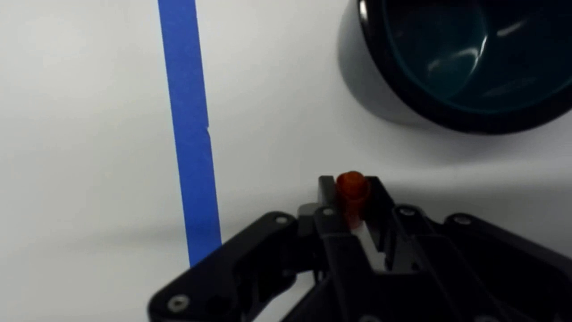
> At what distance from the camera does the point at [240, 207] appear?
The point at [240, 207] sits about 222 mm away.
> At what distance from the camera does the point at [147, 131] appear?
The point at [147, 131] sits about 218 mm away.
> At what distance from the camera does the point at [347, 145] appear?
The point at [347, 145] sits about 216 mm away.
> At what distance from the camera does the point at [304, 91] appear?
The point at [304, 91] sits about 212 mm away.
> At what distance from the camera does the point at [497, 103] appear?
The point at [497, 103] sits about 146 mm away.
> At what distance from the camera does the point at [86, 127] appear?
The point at [86, 127] sits about 219 mm away.
